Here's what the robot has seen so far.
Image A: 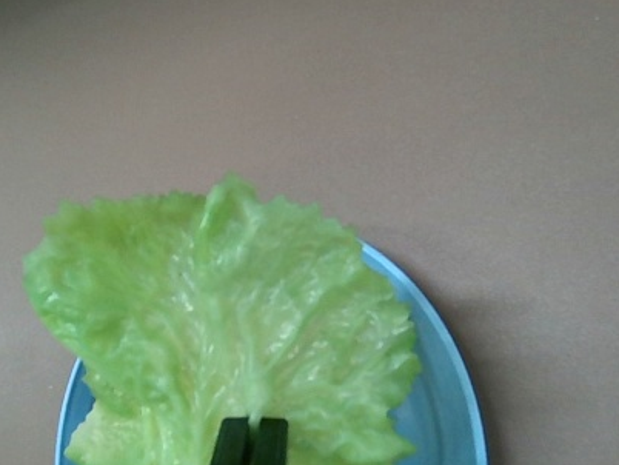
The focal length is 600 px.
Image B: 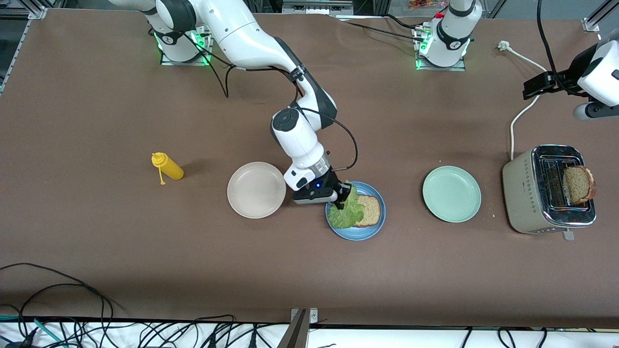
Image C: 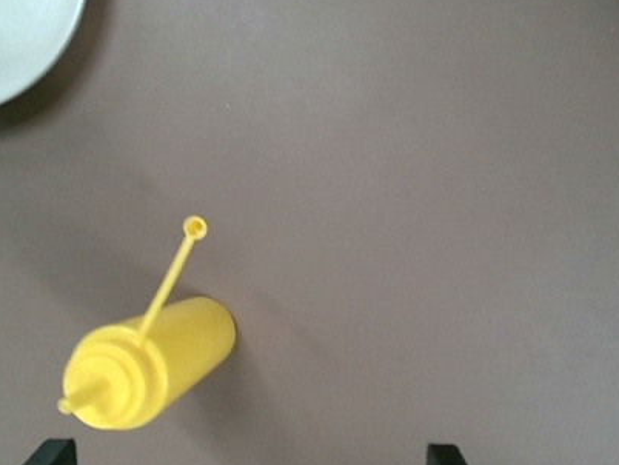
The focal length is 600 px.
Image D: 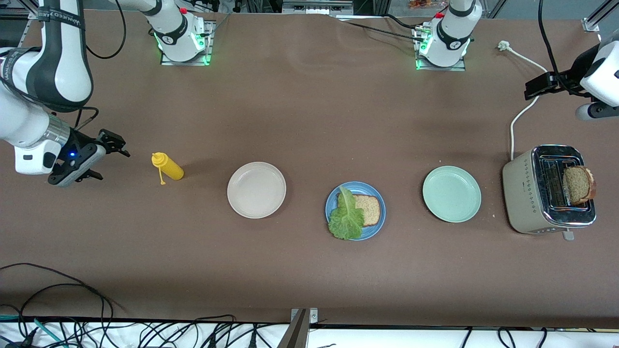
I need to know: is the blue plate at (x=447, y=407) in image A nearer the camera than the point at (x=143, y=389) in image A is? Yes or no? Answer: No
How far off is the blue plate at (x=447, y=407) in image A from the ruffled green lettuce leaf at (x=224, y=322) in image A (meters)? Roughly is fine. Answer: Around 0.10 m
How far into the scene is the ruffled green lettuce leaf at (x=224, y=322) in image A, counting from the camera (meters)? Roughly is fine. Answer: Around 0.15 m
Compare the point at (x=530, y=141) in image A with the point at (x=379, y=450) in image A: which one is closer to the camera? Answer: The point at (x=379, y=450) in image A
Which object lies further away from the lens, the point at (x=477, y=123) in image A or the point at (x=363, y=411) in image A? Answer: The point at (x=477, y=123) in image A
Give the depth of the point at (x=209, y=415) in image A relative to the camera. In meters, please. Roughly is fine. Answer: Around 0.15 m
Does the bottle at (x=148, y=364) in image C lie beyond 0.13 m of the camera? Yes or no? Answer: Yes
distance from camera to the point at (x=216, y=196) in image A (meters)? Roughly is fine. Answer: Around 0.16 m
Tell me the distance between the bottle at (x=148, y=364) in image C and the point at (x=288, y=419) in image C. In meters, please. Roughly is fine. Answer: Around 0.16 m
